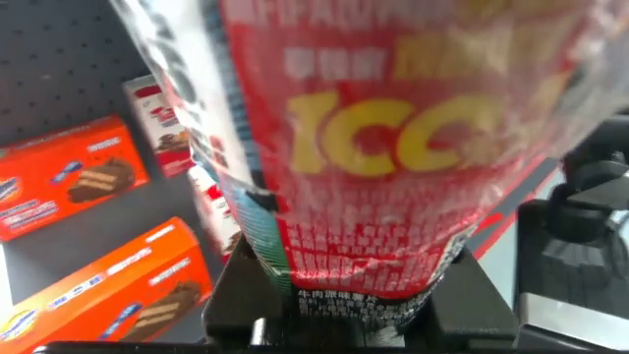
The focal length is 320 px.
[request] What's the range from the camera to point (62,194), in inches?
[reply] Around 17 inches
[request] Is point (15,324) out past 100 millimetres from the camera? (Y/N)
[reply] Y
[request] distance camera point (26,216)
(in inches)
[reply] Around 16 inches
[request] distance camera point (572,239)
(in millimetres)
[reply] Around 480 millimetres
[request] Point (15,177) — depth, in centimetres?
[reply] Around 39 centimetres
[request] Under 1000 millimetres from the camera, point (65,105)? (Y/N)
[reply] Y
